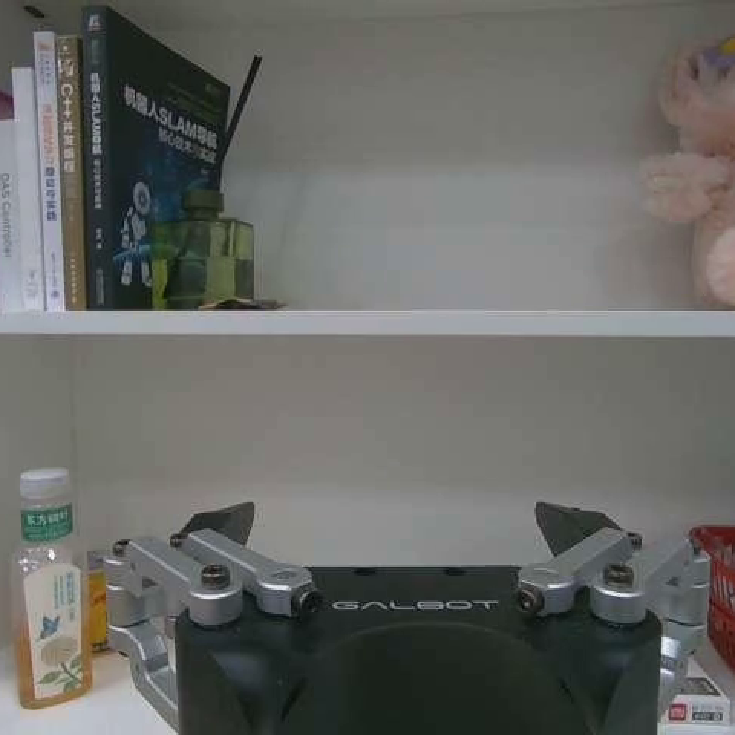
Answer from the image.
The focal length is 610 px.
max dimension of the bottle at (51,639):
0.208 m.
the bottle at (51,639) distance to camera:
0.522 m.
